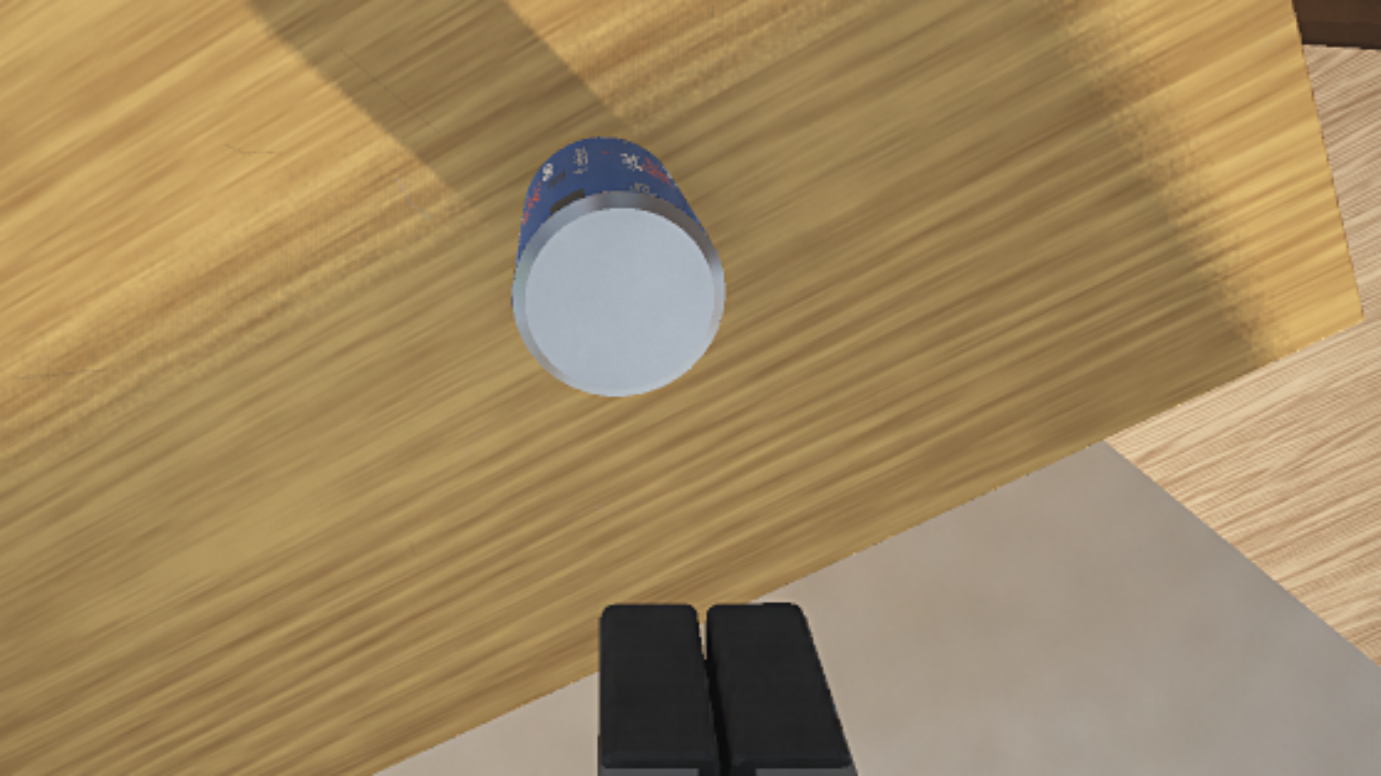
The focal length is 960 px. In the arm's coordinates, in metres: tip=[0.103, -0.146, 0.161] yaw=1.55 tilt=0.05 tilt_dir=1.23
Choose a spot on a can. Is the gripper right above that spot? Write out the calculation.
Can: pixel (613, 271)
Where the gripper would land: (610, 262)
Error right in the image ~ 0.001 m
Error up in the image ~ -0.003 m
Image right, in the arm's axes = (cos(yaw), sin(yaw)) = (cos(1.55), sin(1.55)) = (0.021, 1.000)
Image up, in the arm's axes = (-sin(yaw), cos(yaw)) = (-1.000, 0.021)
Move = error right * image right + error up * image up = 0.001 * (0.021, 1.000) + (-0.003) * (-1.000, 0.021) = (0.003, 0.001) m
New position = tip + move = (0.103, -0.146) + (0.003, 0.001) = (0.106, -0.145) m
Distance to move = sqrt(0.003**2 + 0.001**2) = 0.003 m
Lined up (within 0.02 m)? 0.003 < 0.02, so yes
